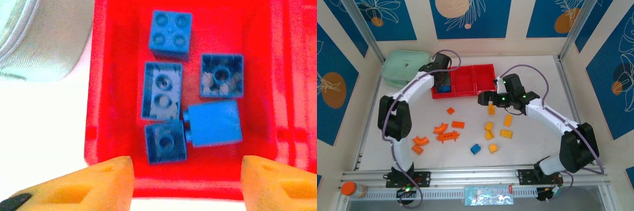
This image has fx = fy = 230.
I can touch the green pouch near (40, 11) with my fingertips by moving 10 cm left, 5 cm up and 9 cm forward.
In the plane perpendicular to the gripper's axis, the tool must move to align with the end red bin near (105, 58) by 5 cm left and 2 cm up.
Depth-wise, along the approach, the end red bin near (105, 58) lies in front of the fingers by 7 cm.
